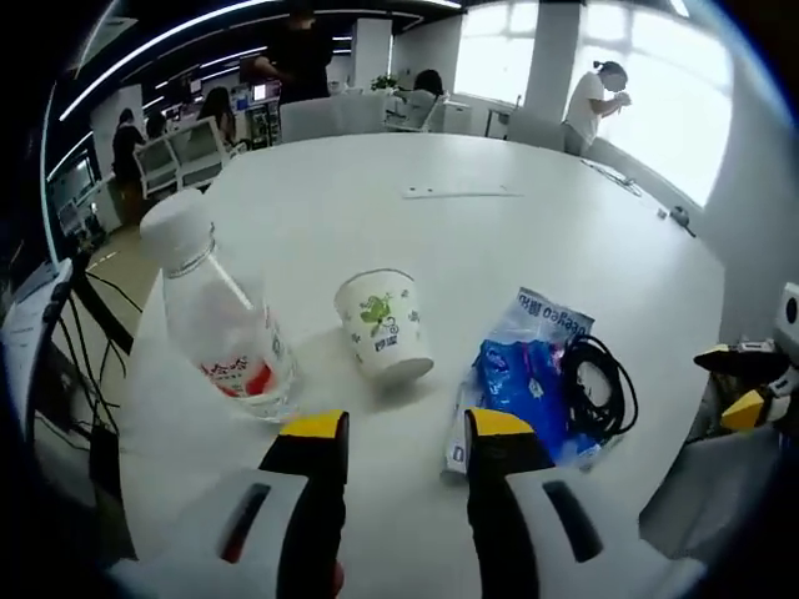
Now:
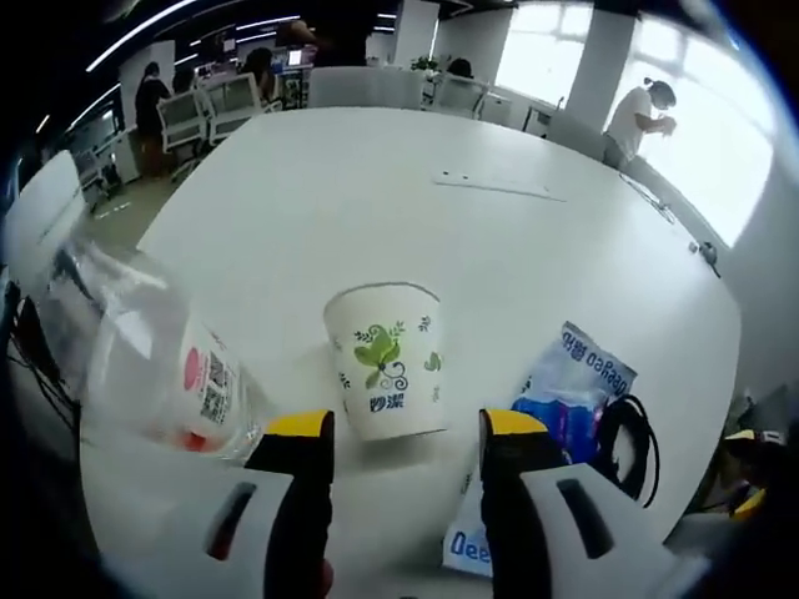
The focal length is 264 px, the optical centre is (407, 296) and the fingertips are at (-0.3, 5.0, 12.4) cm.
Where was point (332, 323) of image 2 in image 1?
[342, 304]
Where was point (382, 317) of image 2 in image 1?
[376, 291]
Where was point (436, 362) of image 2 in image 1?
[416, 316]
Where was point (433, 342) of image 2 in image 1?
[413, 305]
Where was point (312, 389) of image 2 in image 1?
[331, 359]
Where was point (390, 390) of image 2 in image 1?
[387, 334]
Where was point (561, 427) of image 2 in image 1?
[525, 362]
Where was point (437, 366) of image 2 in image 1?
[417, 319]
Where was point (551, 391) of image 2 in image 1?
[512, 334]
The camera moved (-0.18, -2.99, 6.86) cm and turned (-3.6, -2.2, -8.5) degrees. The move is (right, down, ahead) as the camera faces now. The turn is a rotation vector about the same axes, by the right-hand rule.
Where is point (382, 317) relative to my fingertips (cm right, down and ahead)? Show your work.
Match in image 1: (376, 291)
Lens distortion: small
With the camera's turn undone = (376, 291) rotated by (3.6, 2.2, 8.5) degrees = (388, 271)
Parallax in y = 271 - 317 = -46 px
Pixels from centre = 271 - 296 = -25 px
Depth = (focal length * move down - pixels from centre * move ahead) / parallax = (264 * (-2.99) - (-25) * 6.86) / (-46) = (-789.36 - (-171.5)) / (-46) = -617.86 / (-46) = 13.4 cm
Right of the camera = (x - centre x) * depth / focal length = (382 - 407) * 13.4 / 264 = -1.3 cm
Down from the camera = (y - centre y) * depth / focal length = (317 - 296) * 13.4 / 264 = 1.1 cm
From the fingertips = (right, down, depth) - fingertips = (-1.3, 1.1, 13.4) - (-0.3, 5.0, 12.4) = (-1.0, -3.9, 1.0) cm
Between the fingers? no
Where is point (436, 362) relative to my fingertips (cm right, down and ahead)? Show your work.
Match in image 1: (416, 316)
Lens distortion: small
With the camera's turn undone = (416, 316) rotated by (3.6, 2.2, 8.5) degrees = (424, 301)
Parallax in y = 301 - 362 = -61 px
Pixels from centre = 301 - 296 = 5 px
Depth = (focal length * move down - pixels from centre * move ahead) / parallax = (264 * (-2.99) - 5 * 6.86) / (-61) = (-789.36 - 34.3) / (-61) = -823.66 / (-61) = 13.5 cm
Right of the camera = (x - centre x) * depth / focal length = (436 - 407) * 13.5 / 264 = 1.5 cm
Down from the camera = (y - centre y) * depth / focal length = (362 - 296) * 13.5 / 264 = 3.4 cm
From the fingertips = (right, down, depth) - fingertips = (1.5, 3.4, 13.5) - (-0.3, 5.0, 12.4) = (1.8, -1.6, 1.1) cm
Between the fingers? maybe
